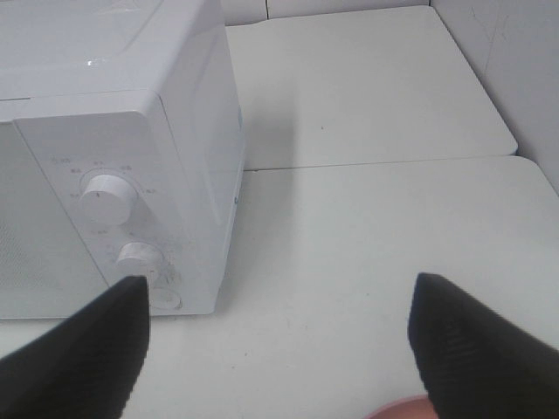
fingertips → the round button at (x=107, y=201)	0.236m
